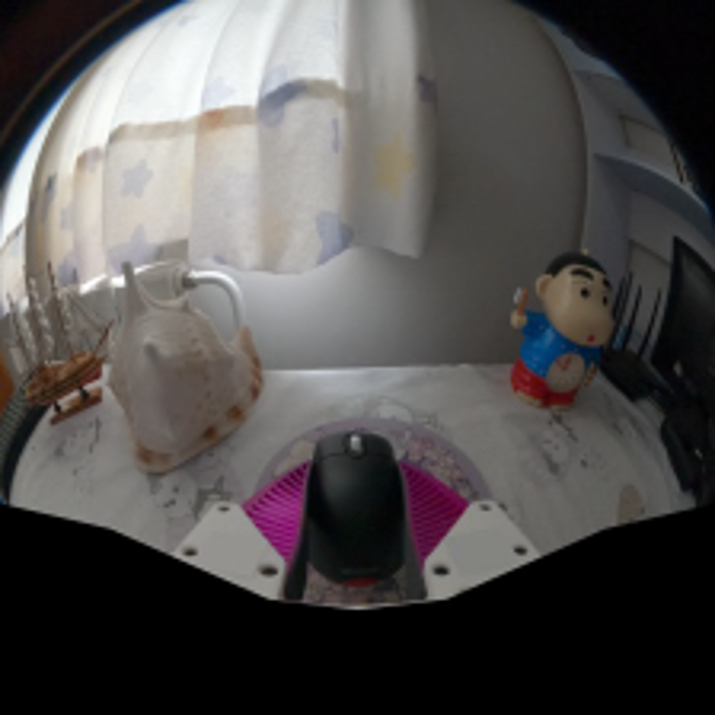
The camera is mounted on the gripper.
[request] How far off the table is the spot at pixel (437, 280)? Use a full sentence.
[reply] Measured up from the table, the spot at pixel (437, 280) is at 6.3 centimetres.
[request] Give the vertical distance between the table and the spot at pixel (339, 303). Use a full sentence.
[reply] Measured up from the table, the spot at pixel (339, 303) is at 0.0 centimetres.
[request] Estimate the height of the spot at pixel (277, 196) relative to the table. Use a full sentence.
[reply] Relative to the table, the height of the spot at pixel (277, 196) is 22.5 centimetres.
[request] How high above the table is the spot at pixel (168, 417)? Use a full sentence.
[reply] The spot at pixel (168, 417) is 6.2 centimetres above the table.
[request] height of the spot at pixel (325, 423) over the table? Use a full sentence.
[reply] Measured up from the table, the spot at pixel (325, 423) is at 0.0 centimetres.
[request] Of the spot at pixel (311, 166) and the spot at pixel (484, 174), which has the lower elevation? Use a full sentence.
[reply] The one that's lower is the spot at pixel (311, 166).
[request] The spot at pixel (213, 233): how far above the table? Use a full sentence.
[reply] The spot at pixel (213, 233) is 17.0 centimetres above the table.
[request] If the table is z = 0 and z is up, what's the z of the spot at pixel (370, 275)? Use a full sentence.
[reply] Relative to the table, the height of the spot at pixel (370, 275) is 6.5 centimetres.
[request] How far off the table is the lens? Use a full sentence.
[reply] The lens's height over the table is 23.0 centimetres.
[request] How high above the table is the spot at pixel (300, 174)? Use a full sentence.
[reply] Measured up from the table, the spot at pixel (300, 174) is at 25.8 centimetres.
